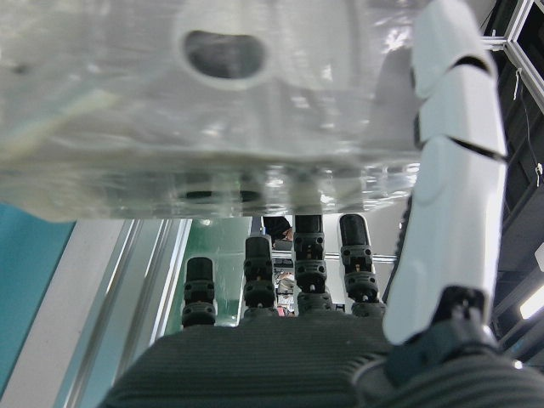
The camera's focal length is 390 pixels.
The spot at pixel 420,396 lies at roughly 0.080 m from the camera.
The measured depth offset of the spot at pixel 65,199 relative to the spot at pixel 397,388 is 0.101 m.
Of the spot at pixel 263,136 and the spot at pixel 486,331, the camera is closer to the spot at pixel 486,331.
